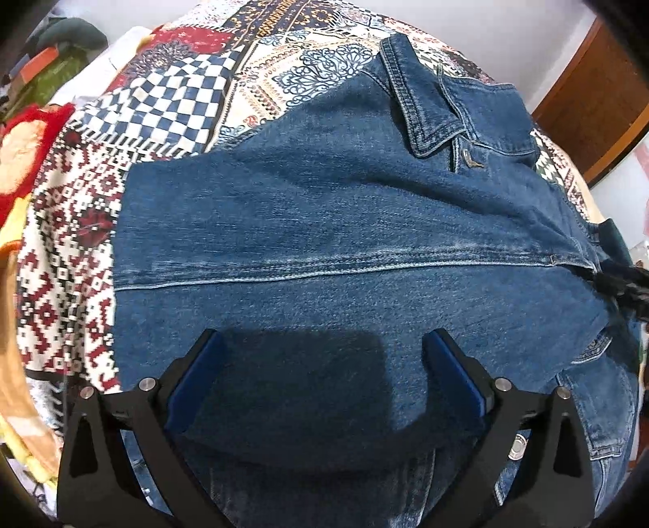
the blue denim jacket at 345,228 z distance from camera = 5 in.
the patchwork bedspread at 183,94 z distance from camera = 7 in.
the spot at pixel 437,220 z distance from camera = 6 in.
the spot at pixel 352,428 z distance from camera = 4 in.
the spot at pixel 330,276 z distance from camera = 5 in.
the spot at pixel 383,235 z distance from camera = 5 in.
